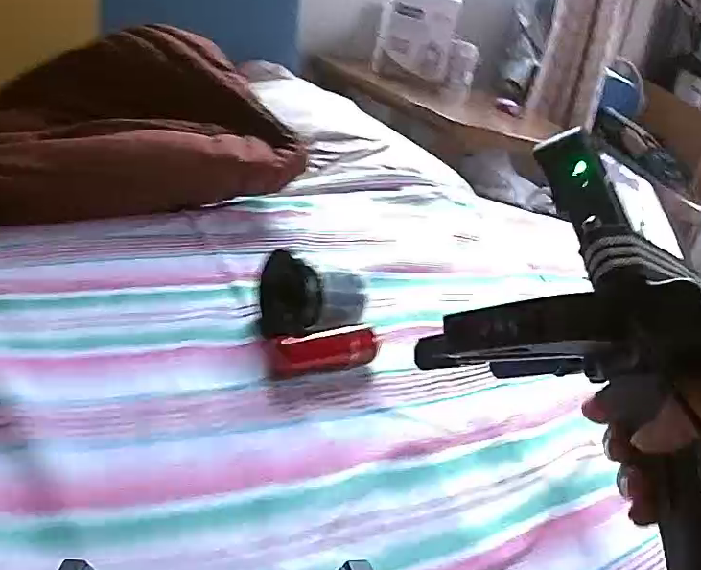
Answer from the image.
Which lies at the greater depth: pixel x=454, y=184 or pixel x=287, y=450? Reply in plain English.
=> Pixel x=454, y=184 lies farther out.
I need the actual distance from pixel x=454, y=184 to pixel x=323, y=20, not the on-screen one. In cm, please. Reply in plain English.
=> approx 83.1 cm
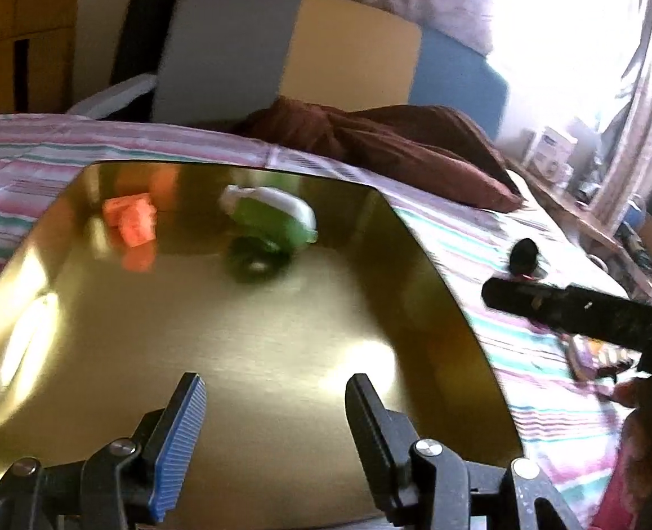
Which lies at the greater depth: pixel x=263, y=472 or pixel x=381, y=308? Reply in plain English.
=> Pixel x=381, y=308 lies farther out.
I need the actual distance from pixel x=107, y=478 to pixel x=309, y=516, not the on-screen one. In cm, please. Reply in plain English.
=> approx 12.2 cm
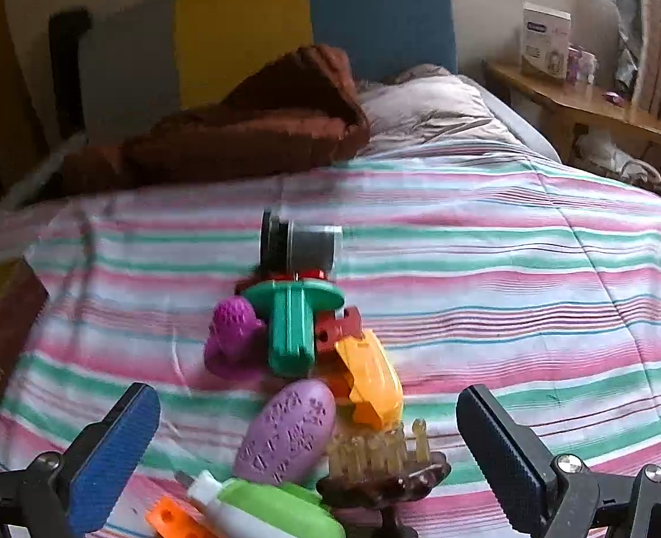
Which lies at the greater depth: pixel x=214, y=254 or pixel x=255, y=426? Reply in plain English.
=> Pixel x=214, y=254 lies farther out.
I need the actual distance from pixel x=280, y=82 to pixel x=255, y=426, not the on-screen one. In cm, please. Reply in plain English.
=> approx 52.7 cm
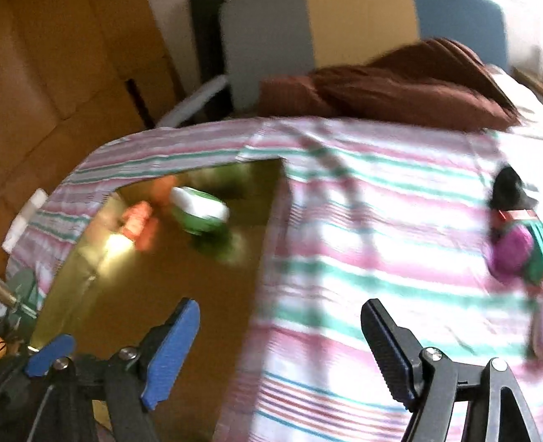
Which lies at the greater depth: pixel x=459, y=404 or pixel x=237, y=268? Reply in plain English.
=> Pixel x=237, y=268 lies farther out.
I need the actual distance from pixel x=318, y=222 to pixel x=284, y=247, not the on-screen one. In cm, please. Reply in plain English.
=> approx 4.2 cm
